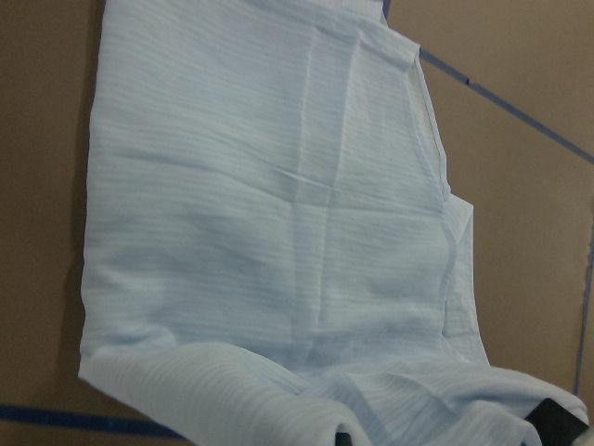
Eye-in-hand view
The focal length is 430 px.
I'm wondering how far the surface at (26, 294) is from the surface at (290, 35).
Around 0.277 m.

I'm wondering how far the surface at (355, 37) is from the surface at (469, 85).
Around 0.177 m.

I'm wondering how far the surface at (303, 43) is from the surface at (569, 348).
Around 0.455 m.

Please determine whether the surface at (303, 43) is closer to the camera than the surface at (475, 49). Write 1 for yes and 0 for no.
1

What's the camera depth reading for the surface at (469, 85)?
Its depth is about 0.498 m.

